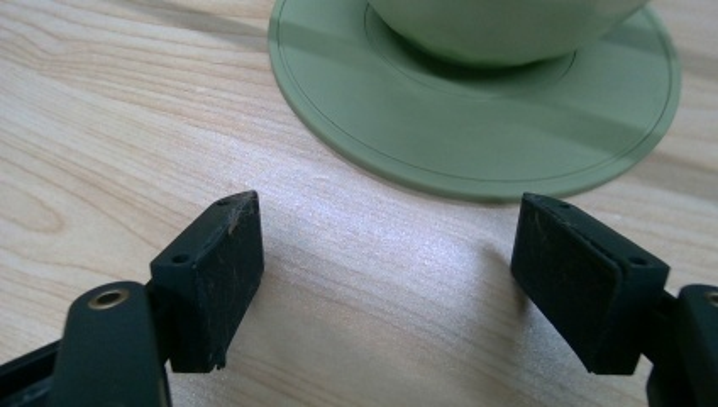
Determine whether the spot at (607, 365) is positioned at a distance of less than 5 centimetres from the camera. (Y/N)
N.

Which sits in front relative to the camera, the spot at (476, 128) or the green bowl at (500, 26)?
Of the two, the spot at (476, 128) and the green bowl at (500, 26), the one nearest the camera is the green bowl at (500, 26).

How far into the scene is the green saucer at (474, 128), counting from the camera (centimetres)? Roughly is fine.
In camera coordinates, the green saucer at (474, 128) has a depth of 12 centimetres.

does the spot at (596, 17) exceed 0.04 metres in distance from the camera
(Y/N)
Y.

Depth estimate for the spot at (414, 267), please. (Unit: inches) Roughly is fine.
From the lens, the spot at (414, 267) is about 4 inches away.

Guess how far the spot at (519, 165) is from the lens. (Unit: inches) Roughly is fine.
The spot at (519, 165) is at a depth of 5 inches.

